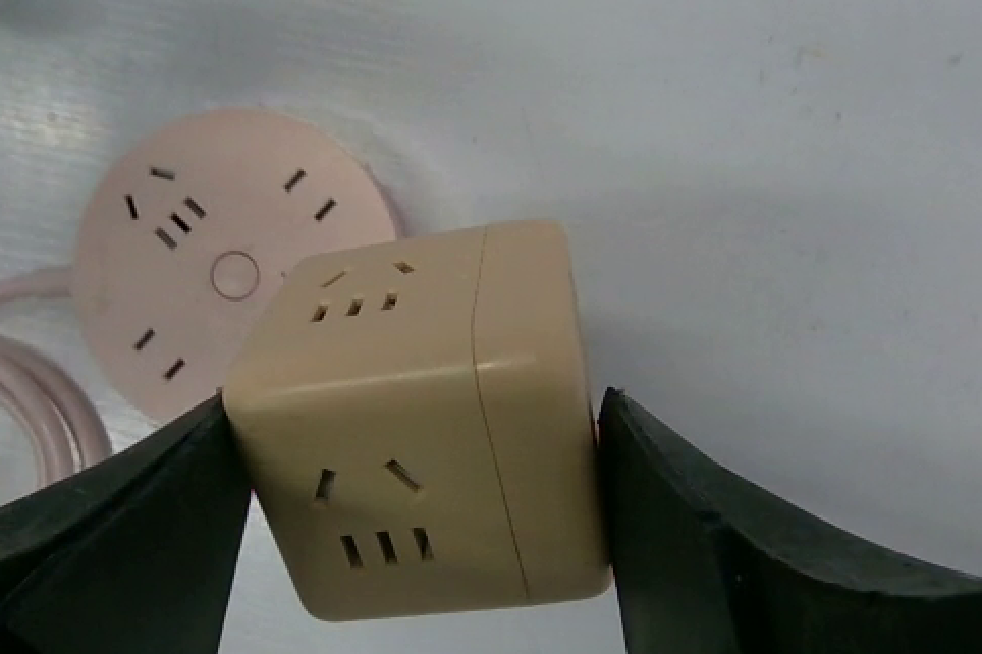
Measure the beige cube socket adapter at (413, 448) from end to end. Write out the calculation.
Real size: about 7.0 cm
Edge pixels: (384, 244), (437, 611)
Size in the image = sqrt((437 - 384)^2 + (611 - 244)^2) = 371 px
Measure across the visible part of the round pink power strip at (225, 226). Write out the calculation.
Real size: about 9.6 cm
Edge pixels: (87, 345), (329, 138)
Size in the image = sqrt((329 - 87)^2 + (345 - 138)^2) = 318 px
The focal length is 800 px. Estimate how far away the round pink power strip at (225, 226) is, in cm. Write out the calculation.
Distance = focal length * real size / size in the image = 800 * 9.6 / 318 = 24.2 cm
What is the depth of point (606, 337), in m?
0.265
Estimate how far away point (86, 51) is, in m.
0.268
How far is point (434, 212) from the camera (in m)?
0.266
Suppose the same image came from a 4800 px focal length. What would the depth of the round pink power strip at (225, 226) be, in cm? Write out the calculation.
Distance = focal length * real size / size in the image = 4800 * 9.6 / 318 = 144.9 cm
